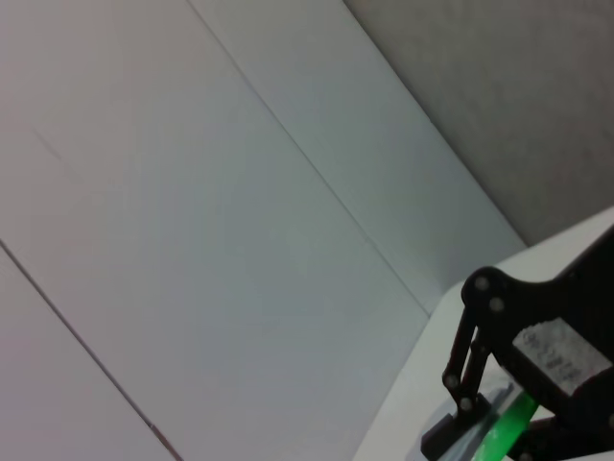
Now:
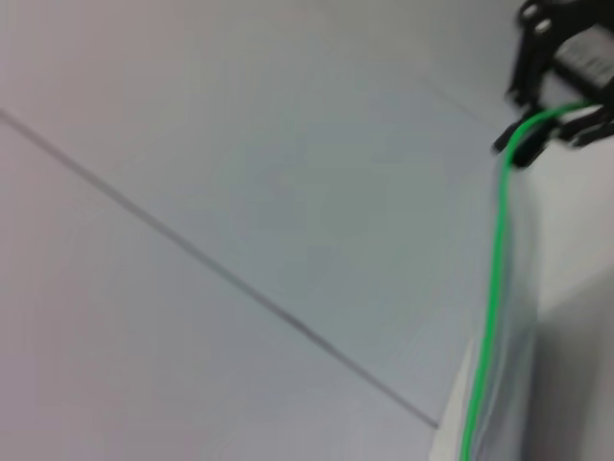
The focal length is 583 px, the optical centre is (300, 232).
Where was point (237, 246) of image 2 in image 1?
[117, 323]
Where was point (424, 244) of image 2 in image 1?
[311, 362]
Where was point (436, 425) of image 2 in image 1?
out of view
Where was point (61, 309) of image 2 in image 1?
out of view
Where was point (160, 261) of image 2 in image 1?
[25, 322]
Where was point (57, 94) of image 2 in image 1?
out of view
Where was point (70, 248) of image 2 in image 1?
out of view
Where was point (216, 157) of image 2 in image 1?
[121, 225]
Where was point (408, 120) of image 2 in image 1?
[320, 235]
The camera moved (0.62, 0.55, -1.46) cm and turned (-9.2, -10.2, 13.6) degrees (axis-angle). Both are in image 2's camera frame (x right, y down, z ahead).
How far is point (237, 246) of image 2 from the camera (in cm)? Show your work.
Same point in image 1: (117, 323)
Lens distortion: small
With the camera's turn undone = (117, 323) rotated by (9.2, 10.2, -13.6) degrees = (241, 254)
Disparity in y = 254 − 246 = 8 px, too small to triangulate
Depth ≈ 50.8 cm
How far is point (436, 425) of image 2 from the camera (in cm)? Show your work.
Same point in image 1: out of view, so can't triangulate
Depth ≈ 52.4 cm
